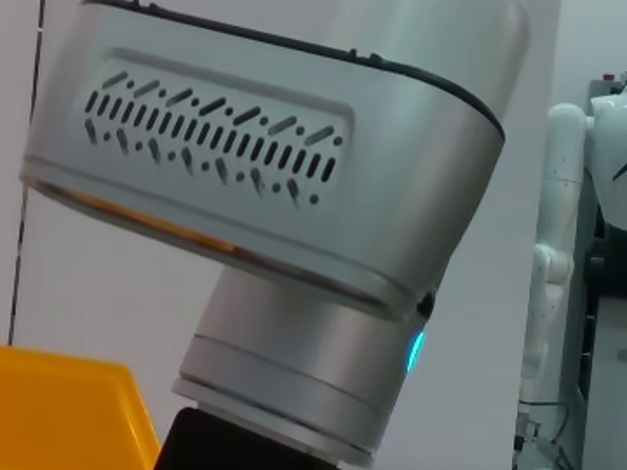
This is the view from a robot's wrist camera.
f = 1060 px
camera to the surface at <478, 373> distance pls
[A] 0.8 meters
[B] 0.5 meters
[C] 0.4 meters
[D] 1.1 meters
=> A
camera to the surface at <54, 383> distance pls
[A] 0.8 meters
[B] 0.5 meters
[C] 1.1 meters
[D] 0.4 meters
=> B
camera to the surface at <37, 336> distance pls
[A] 0.5 meters
[B] 0.8 meters
[C] 2.6 meters
[D] 1.5 meters
=> B
camera to the surface at <620, 274> distance pls
[A] 1.6 meters
[B] 2.2 meters
=> B
camera to the surface at <600, 343> distance pls
[A] 2.3 meters
[B] 1.1 meters
=> A
camera to the surface at <617, 373> distance pls
[A] 3.8 meters
[B] 0.9 meters
[C] 2.3 meters
[D] 1.4 meters
=> C
Would the surface at <544, 260> be more than 3.3 meters from the camera in this shot?
[A] Yes
[B] No
=> B
